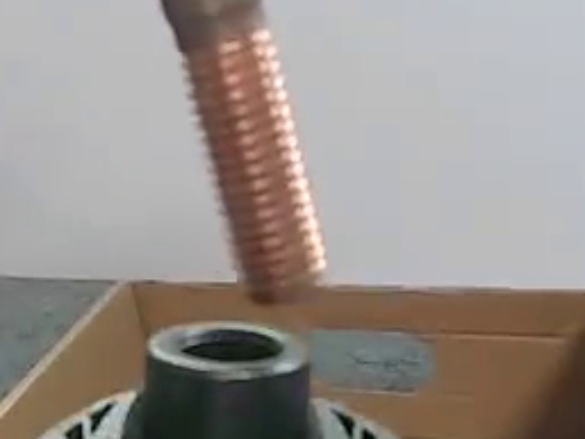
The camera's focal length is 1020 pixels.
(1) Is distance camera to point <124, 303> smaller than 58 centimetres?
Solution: Yes
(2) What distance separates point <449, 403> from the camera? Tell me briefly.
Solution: Point <449, 403> sits about 38.2 centimetres away.
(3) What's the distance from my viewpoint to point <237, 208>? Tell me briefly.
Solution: About 10.6 centimetres.
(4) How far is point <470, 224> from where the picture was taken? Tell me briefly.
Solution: The depth is 50.2 centimetres.
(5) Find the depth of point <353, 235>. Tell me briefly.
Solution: I'd estimate 52.4 centimetres.
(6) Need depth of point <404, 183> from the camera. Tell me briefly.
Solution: Somewhere near 50.4 centimetres.
